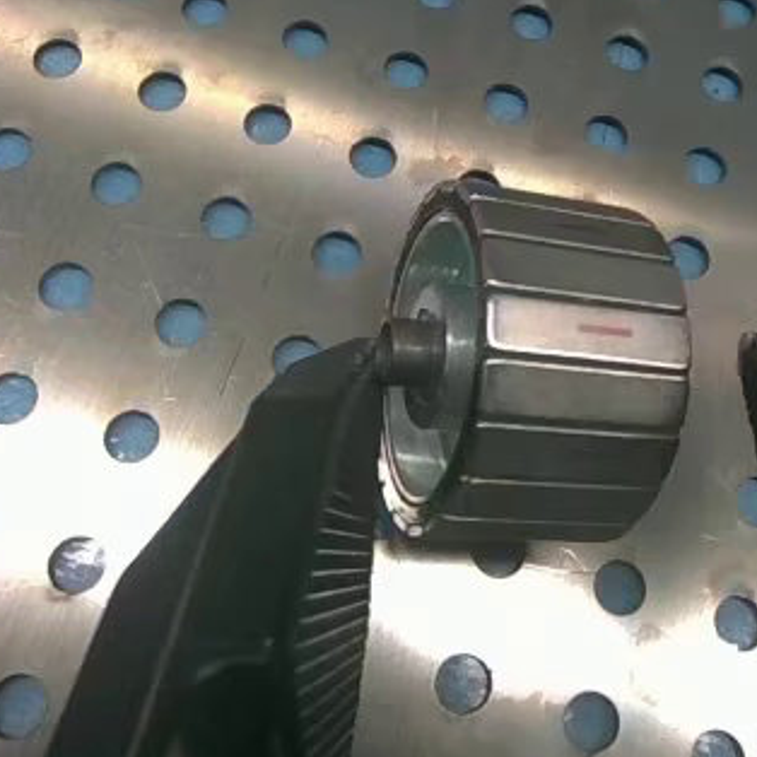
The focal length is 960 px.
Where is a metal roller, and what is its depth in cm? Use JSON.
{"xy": [533, 350], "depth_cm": 10.6}
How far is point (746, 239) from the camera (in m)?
0.162
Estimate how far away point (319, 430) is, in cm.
7.8
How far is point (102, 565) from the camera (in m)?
0.127
